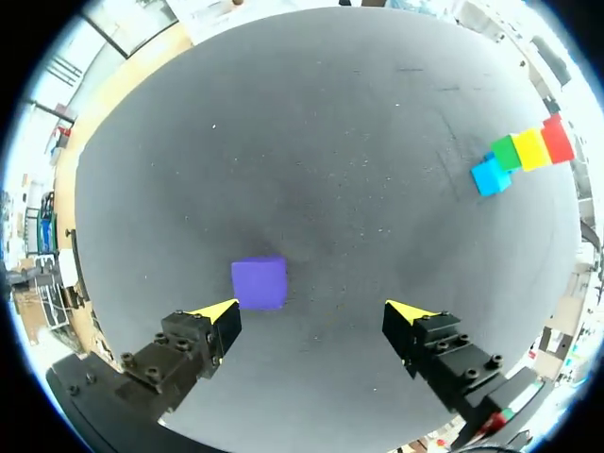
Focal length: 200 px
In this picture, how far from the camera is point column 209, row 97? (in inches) 5.7 in
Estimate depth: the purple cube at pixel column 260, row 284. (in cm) 11.2 cm
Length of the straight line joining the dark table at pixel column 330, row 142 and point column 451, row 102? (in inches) 6.4 in
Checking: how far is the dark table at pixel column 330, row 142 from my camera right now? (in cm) 14.5 cm
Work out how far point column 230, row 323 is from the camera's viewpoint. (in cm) 9.2 cm
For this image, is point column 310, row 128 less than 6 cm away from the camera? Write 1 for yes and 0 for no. 0
